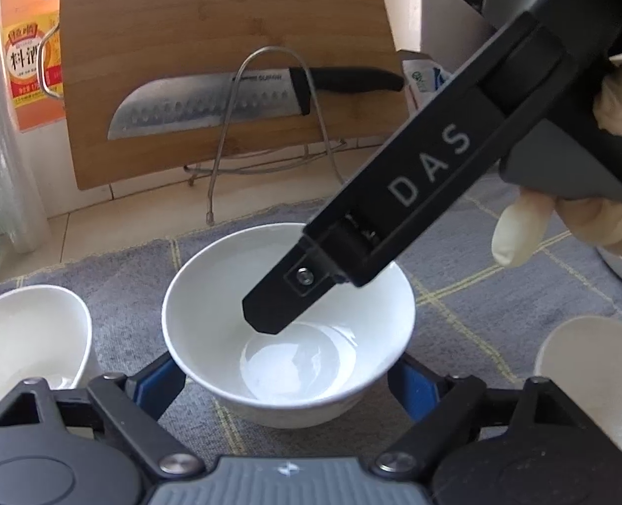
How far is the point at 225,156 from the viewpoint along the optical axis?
1.064 ft

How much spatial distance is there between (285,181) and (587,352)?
1.075ft

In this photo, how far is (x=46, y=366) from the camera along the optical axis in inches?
6.62

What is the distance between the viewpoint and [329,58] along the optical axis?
348mm

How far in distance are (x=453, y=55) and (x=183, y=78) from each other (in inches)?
16.75

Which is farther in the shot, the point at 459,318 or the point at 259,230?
the point at 459,318

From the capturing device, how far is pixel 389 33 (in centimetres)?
37.6

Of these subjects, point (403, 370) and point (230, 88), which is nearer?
point (403, 370)

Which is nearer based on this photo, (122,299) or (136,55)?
(122,299)

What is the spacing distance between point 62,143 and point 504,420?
0.428 m

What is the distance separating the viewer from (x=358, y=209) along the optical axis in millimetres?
78

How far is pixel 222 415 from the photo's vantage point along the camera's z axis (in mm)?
170

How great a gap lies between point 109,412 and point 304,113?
322 millimetres

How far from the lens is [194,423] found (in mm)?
165

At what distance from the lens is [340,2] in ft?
1.130

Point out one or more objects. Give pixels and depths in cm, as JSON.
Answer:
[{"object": "board", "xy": [218, 8], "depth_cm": 29.4}, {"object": "knife", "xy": [213, 103], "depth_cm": 30.4}]

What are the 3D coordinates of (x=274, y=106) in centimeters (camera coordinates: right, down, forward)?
(-3.2, -13.7, 32.8)

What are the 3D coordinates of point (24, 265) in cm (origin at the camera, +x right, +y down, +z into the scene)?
(-26.9, 1.0, 27.3)
